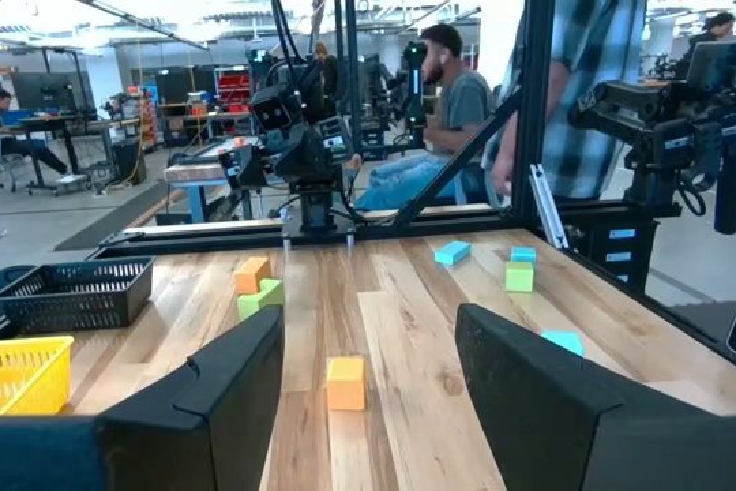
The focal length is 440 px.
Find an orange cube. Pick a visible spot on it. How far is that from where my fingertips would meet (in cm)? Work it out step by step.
Where the fingertips would meet: pixel (377, 326), depth: about 11.0 cm
Orange cube: pixel (345, 382), depth: about 35.7 cm
Forward = object depth - fingertip depth = 35.7 - 11.0 = 24.7 cm
Right of the fingertips: about -0.3 cm
Down from the fingertips: about 8.8 cm
Distance = sqrt(forward^2 + right^2 + down^2) = sqrt(24.7^2 + (-0.3)^2 + 8.8^2) = 26.2 cm
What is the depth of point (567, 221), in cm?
78.0
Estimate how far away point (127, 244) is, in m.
0.76
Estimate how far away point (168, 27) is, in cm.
381.8
